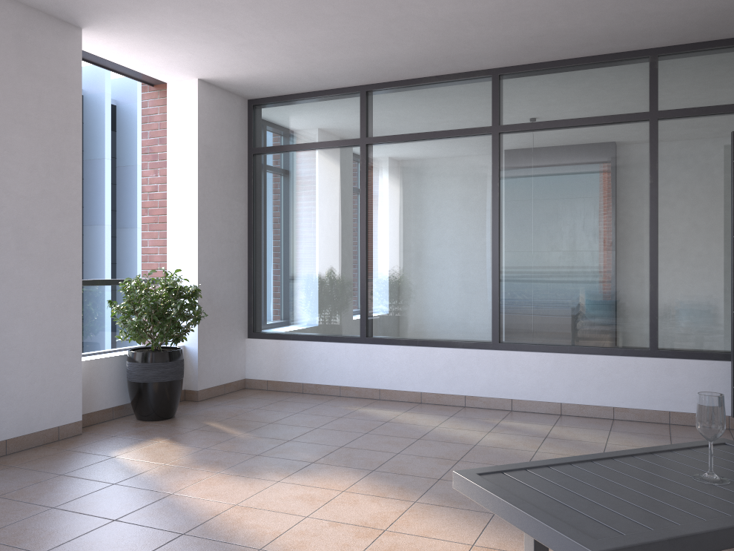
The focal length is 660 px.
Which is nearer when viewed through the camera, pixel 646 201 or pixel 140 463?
pixel 140 463

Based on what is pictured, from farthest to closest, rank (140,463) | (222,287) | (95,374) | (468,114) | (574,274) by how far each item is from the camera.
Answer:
(222,287) → (468,114) → (574,274) → (95,374) → (140,463)

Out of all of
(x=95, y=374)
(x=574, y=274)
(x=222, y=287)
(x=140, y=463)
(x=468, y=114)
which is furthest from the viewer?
(x=222, y=287)

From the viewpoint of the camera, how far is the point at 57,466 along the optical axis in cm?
391

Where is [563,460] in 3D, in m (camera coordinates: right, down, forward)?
(0.71, 0.67, 2.39)

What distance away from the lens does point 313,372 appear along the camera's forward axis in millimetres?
6270

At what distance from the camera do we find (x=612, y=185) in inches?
207

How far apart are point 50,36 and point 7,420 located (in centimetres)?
256

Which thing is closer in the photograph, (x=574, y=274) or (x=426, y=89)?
(x=574, y=274)

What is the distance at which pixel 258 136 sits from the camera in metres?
6.59

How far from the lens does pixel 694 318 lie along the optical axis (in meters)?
5.01

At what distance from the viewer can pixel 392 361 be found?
19.5 ft

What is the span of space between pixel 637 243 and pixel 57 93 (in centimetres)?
442

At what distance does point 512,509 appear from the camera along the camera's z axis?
1.92m

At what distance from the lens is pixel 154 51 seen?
5.17 metres

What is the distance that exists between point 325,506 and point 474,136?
3.57 m

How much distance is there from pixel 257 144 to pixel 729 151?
4.17 m

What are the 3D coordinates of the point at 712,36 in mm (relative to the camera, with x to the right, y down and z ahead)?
(2550, -1764, 4862)

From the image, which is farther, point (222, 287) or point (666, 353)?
point (222, 287)

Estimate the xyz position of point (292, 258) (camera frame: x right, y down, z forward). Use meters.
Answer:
(-0.73, -0.17, 6.43)

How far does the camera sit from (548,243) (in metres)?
5.45

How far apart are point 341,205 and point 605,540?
15.8ft

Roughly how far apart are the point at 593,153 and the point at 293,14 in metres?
2.60
